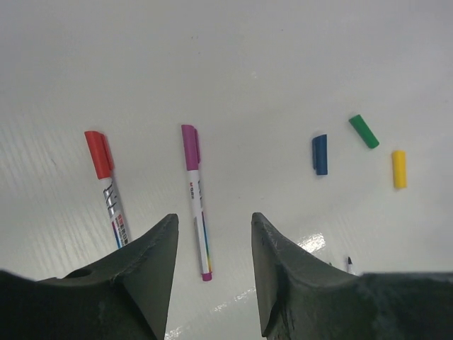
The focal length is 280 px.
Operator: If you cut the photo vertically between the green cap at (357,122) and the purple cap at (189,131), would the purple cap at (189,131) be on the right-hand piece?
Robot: No.
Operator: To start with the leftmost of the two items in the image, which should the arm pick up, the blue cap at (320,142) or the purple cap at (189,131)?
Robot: The purple cap.
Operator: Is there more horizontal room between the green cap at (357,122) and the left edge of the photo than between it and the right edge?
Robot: Yes.
